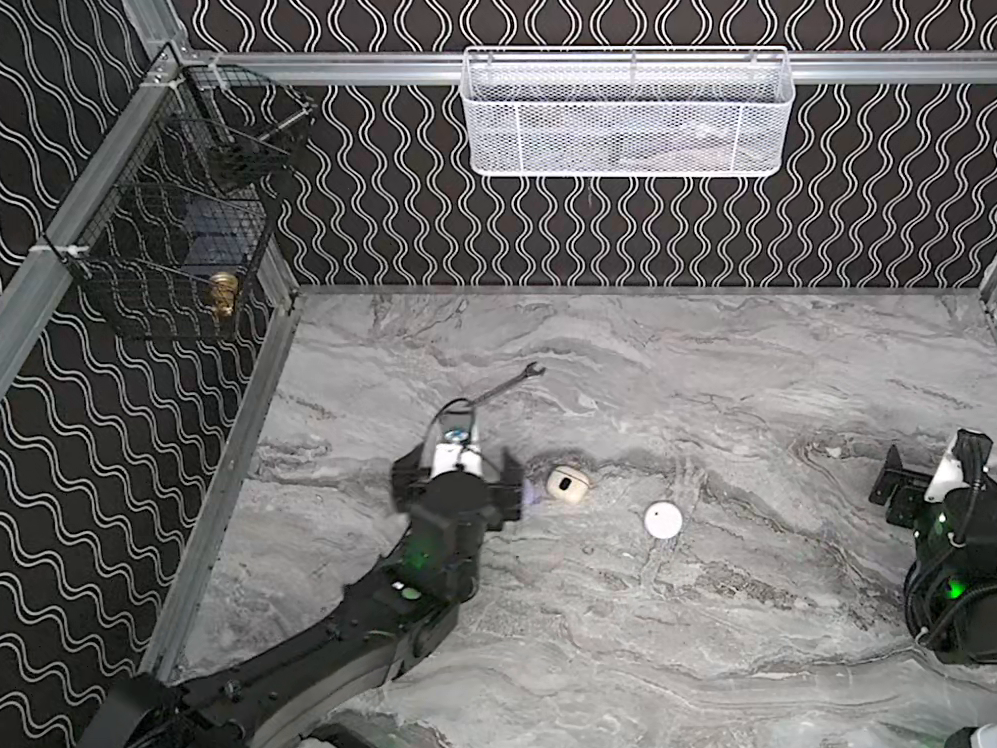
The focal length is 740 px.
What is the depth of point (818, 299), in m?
1.235
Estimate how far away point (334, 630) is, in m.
0.563
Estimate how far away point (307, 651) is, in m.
0.541
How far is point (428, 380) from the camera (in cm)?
111.7
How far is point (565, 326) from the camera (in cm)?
118.8
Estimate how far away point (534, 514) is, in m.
0.980
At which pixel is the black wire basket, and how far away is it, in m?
(177, 243), 0.957 m
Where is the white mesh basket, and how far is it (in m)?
(572, 109), 0.611 m
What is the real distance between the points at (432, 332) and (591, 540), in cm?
43.7
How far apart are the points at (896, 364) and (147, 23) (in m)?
1.105
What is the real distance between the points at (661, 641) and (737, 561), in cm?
14.4
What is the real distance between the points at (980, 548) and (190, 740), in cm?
65.9
